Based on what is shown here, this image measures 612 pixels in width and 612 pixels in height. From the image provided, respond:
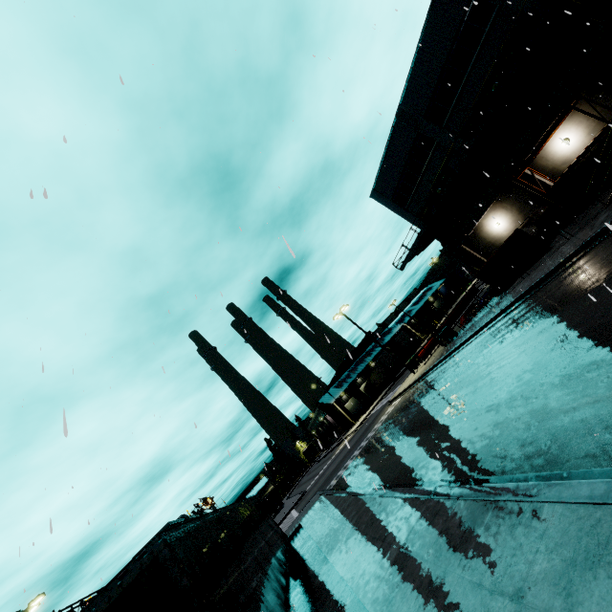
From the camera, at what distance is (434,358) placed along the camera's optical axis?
87.1 ft

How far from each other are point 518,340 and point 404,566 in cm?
866

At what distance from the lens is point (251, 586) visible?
20.6 feet

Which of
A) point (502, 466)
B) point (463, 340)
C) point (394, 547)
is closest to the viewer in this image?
point (502, 466)

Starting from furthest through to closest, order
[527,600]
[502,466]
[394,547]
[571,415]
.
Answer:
[394,547] > [502,466] > [571,415] > [527,600]

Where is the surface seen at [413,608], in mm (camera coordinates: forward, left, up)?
(4785, -1682, -4733)

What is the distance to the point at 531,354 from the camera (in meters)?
9.15

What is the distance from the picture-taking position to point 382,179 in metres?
30.2

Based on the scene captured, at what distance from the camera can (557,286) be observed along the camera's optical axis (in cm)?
1201

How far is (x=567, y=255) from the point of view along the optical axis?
502 inches

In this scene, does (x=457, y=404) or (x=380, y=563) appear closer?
(x=380, y=563)

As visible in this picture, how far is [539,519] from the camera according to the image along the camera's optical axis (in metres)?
3.95

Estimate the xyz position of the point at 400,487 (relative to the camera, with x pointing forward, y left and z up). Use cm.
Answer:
(1022, -315, -605)

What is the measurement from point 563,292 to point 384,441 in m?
13.1

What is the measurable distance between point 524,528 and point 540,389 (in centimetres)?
406

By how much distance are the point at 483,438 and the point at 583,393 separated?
285cm

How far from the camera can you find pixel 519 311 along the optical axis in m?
14.2

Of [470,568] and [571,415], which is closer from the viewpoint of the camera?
[470,568]

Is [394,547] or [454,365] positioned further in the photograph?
[454,365]

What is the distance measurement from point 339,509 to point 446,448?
787cm

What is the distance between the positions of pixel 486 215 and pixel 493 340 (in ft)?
51.3

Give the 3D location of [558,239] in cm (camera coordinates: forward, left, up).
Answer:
(1825, -1508, 396)

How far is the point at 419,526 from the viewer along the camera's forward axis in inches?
260
